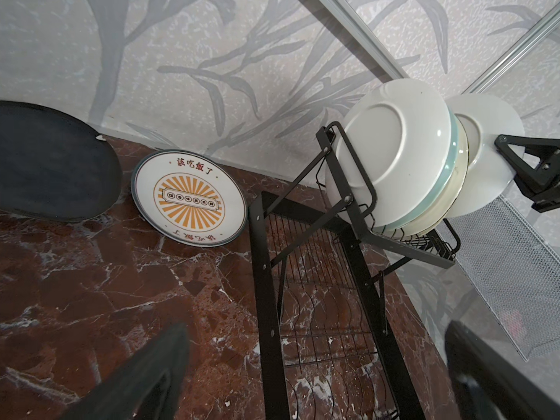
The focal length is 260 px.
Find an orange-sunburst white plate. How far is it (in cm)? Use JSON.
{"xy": [187, 196], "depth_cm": 46.7}
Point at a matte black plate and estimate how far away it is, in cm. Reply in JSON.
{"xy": [34, 166], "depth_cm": 33.3}
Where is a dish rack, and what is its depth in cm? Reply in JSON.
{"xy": [332, 365], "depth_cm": 46.3}
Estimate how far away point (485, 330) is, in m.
0.70
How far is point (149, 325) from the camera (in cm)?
31.9
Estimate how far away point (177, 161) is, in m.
0.49
